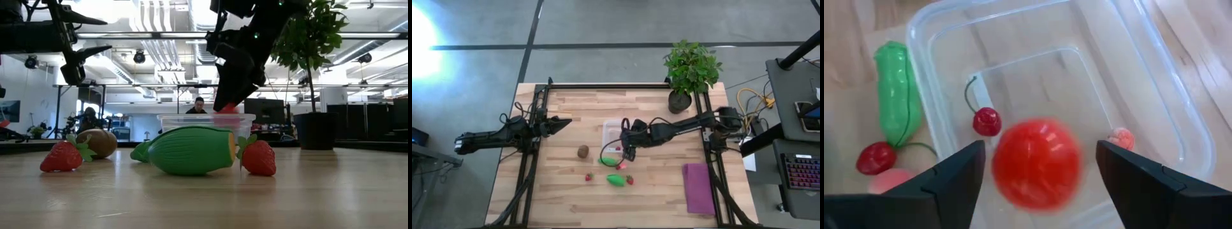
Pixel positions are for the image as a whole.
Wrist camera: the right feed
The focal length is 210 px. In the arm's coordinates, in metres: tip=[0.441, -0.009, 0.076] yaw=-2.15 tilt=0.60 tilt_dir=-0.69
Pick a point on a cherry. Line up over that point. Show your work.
Cherry: pixel (988, 121)
Going straight down, the gripper lands at: (1031, 156)
Offset right in the image ≈ -0.040 m
Offset up in the image ≈ 0.030 m
Image right, in the arm's axes = (cos(yaw), sin(yaw)) = (cos(-2.15), sin(-2.15)) = (-0.547, -0.837)
Image up, in the arm's axes = (-sin(yaw), cos(yaw)) = (0.837, -0.547)
Move = offset right × image right + offset up × image up = -0.040 × (-0.547, -0.837) + 0.030 × (0.837, -0.547) = (0.047, 0.017) m
Goal = tip + move = (0.441, -0.009) + (0.047, 0.017) = (0.488, 0.008) m
Length of the move = √(0.047² + 0.017²) = 0.050 m
Lined up to begin with (within 0.02 m)? 0.050 ≥ 0.02, so no
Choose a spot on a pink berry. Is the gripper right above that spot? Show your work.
Pink berry: pixel (1120, 137)
Going straight down, the gripper lands at: (1031, 156)
Offset right in the image ≈ 0.085 m
Offset up in the image ≈ 0.018 m
Image right, in the arm's axes = (cos(yaw), sin(yaw)) = (cos(-2.15), sin(-2.15)) = (-0.547, -0.837)
Image up, in the arm's axes = (-sin(yaw), cos(yaw)) = (0.837, -0.547)
Move = offset right × image right + offset up × image up = 0.085 × (-0.547, -0.837) + 0.018 × (0.837, -0.547) = (-0.031, -0.081) m
Goal = tip + move = (0.441, -0.009) + (-0.031, -0.081) = (0.410, -0.090) m
Length of the move = √((-0.031)² + (-0.081)²) = 0.087 m
Lined up (within 0.02 m)? 0.087 ≥ 0.02, so no
